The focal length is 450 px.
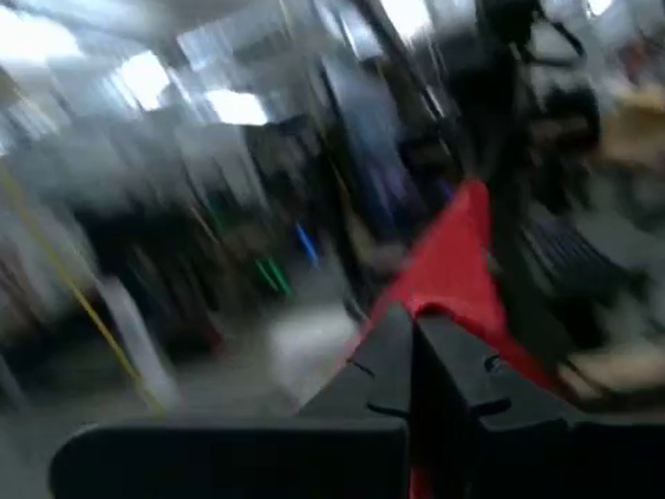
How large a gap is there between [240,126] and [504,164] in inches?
167.53

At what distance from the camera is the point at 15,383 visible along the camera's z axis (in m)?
4.41

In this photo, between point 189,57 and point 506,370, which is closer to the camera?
point 506,370

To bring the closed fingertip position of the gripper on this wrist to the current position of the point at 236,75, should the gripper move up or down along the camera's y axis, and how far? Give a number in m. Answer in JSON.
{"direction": "up", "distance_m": 1.640}

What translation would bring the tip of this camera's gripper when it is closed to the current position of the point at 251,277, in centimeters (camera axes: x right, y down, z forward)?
(-81.1, 26.3, 441.9)

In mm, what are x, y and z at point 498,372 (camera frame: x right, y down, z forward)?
(26, 19, 68)

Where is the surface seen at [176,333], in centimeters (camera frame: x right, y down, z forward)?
(-149.8, 81.4, 446.4)

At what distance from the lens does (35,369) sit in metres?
4.44

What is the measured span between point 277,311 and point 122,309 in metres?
1.43

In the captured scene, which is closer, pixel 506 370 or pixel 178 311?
pixel 506 370

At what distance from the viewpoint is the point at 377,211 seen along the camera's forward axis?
1.25 m

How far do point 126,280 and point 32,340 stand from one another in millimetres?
1025

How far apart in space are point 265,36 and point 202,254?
6.973 feet

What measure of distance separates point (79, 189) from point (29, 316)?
1.28 m

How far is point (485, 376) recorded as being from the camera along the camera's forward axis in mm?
67

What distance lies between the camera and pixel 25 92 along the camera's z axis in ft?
13.67

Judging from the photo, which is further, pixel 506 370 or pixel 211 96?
pixel 211 96

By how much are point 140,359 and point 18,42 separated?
2.99 meters

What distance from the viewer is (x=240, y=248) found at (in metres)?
4.51

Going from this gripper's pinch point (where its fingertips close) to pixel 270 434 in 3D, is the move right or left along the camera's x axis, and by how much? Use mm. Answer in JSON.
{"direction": "left", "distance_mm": 24}

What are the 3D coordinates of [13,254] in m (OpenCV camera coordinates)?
(-2.914, 0.047, 4.325)

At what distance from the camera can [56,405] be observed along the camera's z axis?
4525mm

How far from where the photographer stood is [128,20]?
4.16 metres

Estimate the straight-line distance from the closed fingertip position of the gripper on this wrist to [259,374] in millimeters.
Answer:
3801

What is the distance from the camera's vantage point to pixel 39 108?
4.20m
